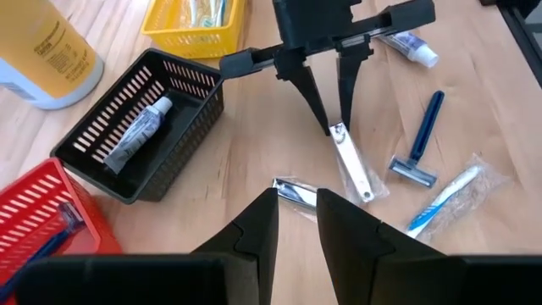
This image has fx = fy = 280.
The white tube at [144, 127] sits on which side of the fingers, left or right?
left
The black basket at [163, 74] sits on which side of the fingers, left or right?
left
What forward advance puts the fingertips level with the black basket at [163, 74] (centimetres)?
24.2 cm
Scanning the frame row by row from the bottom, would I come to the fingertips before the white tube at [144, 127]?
yes
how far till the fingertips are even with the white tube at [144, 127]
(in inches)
7.4 in
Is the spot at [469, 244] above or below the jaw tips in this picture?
below
